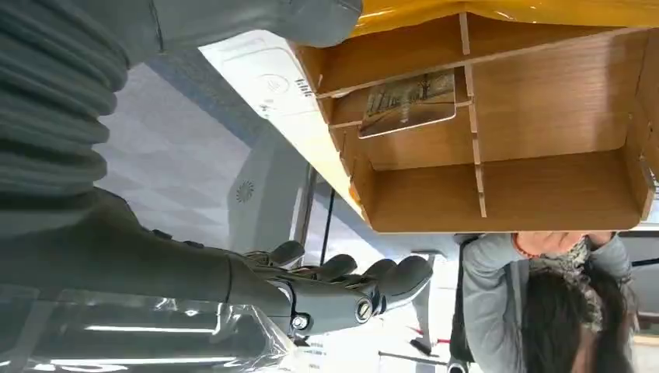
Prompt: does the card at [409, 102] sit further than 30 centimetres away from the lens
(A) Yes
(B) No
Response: B

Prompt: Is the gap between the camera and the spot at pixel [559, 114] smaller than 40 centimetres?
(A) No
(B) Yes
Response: B

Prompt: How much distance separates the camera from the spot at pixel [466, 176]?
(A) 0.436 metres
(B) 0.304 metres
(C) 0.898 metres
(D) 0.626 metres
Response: B

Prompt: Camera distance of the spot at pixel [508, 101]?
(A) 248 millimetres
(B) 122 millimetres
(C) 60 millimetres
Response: A

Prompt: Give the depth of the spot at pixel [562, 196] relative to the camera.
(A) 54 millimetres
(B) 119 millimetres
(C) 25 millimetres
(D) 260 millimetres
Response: D

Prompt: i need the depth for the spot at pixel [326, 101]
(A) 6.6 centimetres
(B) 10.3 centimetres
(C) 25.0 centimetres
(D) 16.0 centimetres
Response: C

